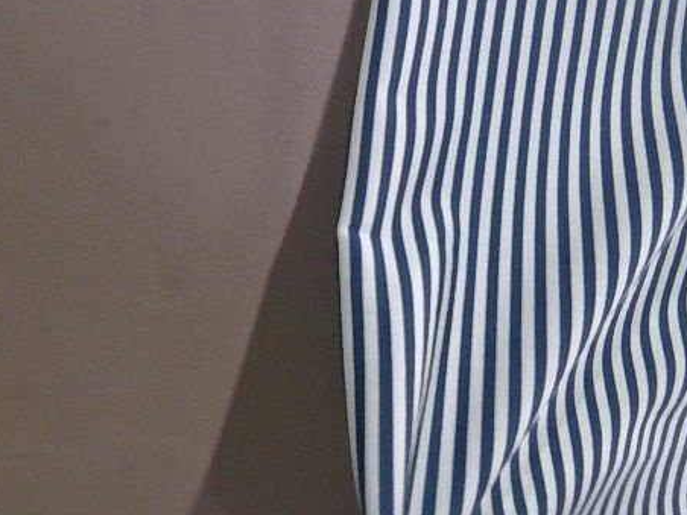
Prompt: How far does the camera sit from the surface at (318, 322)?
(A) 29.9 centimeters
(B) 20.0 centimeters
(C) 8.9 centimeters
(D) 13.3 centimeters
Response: B

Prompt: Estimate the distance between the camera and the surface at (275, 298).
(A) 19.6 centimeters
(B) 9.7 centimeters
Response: A

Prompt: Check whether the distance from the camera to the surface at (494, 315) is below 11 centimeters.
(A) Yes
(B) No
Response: B

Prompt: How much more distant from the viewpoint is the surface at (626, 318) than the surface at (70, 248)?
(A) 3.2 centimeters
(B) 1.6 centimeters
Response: A

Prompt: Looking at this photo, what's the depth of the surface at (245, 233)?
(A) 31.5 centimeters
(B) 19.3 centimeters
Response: B

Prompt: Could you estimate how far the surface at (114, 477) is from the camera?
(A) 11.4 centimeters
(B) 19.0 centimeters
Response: B

